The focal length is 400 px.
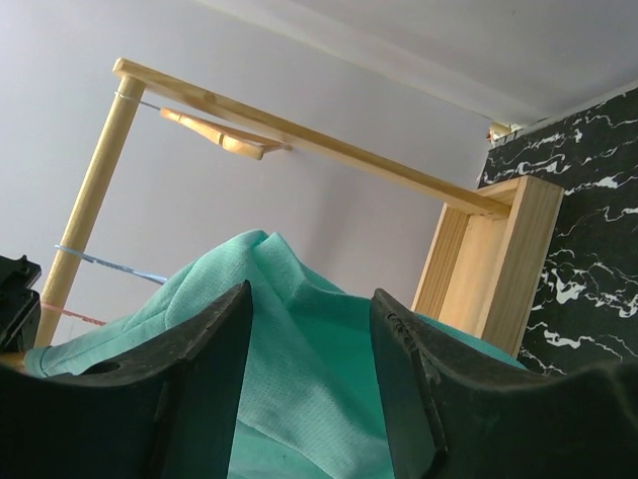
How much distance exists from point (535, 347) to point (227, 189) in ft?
1.748

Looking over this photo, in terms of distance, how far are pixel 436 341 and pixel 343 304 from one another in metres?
0.076

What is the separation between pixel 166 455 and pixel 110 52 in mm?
766

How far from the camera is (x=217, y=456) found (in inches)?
3.77

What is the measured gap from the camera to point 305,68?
706 millimetres

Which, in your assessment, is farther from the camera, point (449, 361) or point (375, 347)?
point (375, 347)

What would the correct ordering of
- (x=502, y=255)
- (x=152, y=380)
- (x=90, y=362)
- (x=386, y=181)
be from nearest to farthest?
(x=152, y=380) → (x=90, y=362) → (x=502, y=255) → (x=386, y=181)

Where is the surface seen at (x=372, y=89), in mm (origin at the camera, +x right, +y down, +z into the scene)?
(97, -273, 724)

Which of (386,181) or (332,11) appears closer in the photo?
(332,11)

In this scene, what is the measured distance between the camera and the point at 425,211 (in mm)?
753

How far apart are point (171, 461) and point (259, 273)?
0.332 feet

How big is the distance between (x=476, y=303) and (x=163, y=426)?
589mm

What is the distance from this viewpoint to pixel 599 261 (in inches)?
15.92

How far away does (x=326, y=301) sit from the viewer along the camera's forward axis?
0.539 ft

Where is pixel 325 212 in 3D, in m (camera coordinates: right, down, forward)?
(0.012, -0.050, 0.735)

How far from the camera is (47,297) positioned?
1.552ft

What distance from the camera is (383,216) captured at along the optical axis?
74.5cm

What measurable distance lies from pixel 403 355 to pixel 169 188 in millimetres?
687

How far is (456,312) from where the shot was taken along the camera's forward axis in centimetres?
63.7

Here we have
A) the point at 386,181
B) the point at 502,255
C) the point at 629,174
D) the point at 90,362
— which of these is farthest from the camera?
the point at 386,181

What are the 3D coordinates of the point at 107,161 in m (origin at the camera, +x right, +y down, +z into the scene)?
(-0.267, -0.099, 0.496)

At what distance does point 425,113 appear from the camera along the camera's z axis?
0.740 m

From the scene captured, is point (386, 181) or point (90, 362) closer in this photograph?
point (90, 362)
